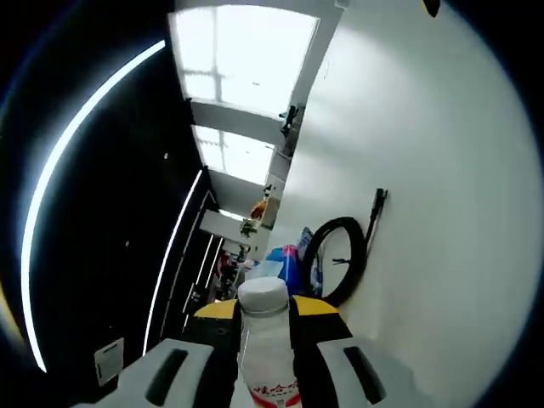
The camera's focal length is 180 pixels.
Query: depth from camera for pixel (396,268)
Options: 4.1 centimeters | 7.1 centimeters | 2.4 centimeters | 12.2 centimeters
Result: 12.2 centimeters
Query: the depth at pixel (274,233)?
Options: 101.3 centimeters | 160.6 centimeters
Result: 101.3 centimeters
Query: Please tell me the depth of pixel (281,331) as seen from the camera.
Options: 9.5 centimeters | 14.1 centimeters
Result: 9.5 centimeters
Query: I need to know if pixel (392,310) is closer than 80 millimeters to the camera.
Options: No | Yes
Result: No
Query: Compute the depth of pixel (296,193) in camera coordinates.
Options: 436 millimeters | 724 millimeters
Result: 724 millimeters
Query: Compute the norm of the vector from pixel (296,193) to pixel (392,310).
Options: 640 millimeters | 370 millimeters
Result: 640 millimeters
